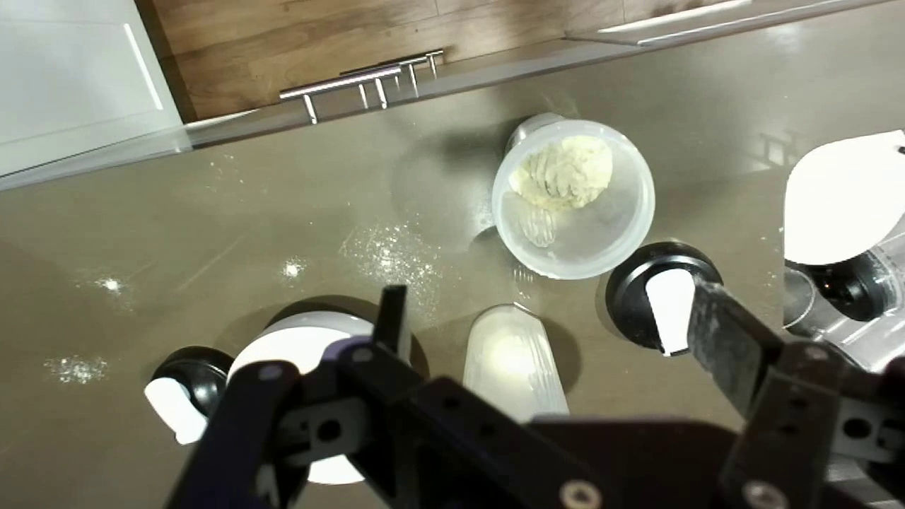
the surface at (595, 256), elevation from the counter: 12 centimeters
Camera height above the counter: 42 centimeters
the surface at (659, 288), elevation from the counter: 4 centimeters
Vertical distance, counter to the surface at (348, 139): 0 centimeters
